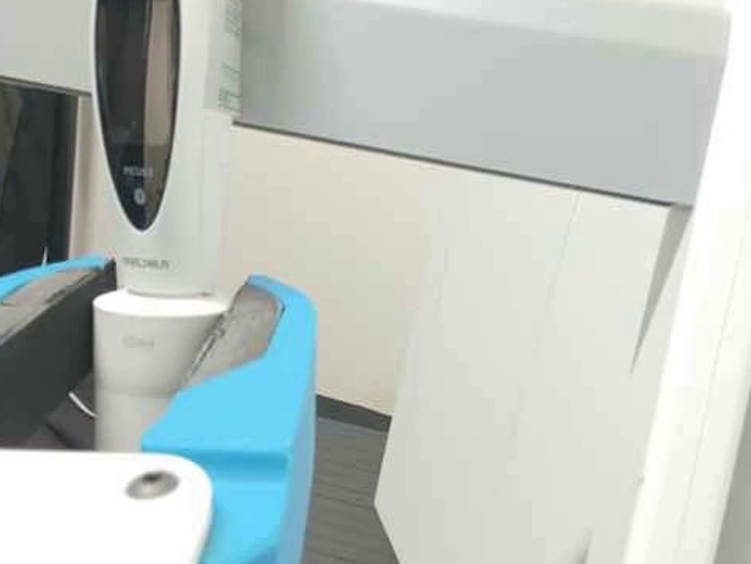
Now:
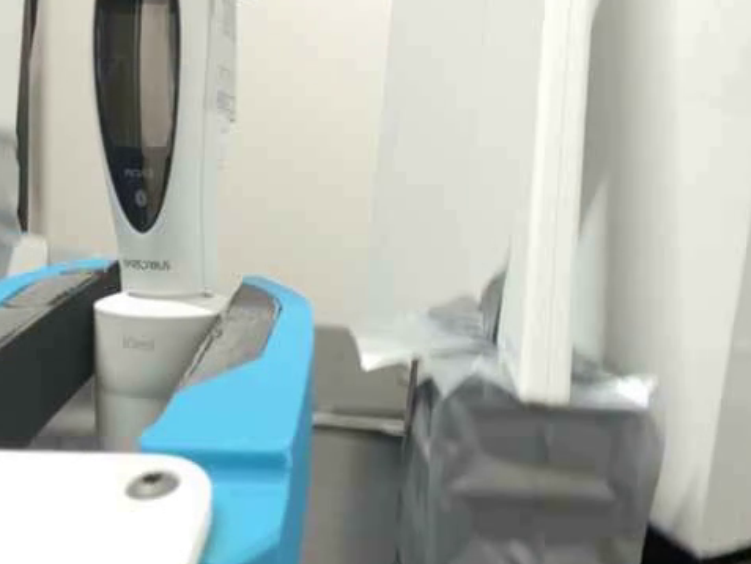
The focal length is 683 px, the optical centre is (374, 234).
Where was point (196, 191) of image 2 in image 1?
moved
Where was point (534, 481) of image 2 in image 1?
out of view
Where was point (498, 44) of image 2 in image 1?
[580, 288]
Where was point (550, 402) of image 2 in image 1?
out of view
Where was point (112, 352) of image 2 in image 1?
moved
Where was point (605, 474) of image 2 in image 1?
out of view
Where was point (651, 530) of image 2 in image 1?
out of view
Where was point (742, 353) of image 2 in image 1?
out of view
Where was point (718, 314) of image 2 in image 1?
out of view
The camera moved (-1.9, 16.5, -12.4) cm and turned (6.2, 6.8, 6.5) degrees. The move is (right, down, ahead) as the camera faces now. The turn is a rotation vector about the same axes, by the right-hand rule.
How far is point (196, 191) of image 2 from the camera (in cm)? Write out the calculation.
Same point in image 1: it moved, so can't triangulate
Depth by eye: about 12.3 cm
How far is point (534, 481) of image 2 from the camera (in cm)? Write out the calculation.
Same point in image 1: out of view, so can't triangulate
Depth by eye: about 28.4 cm
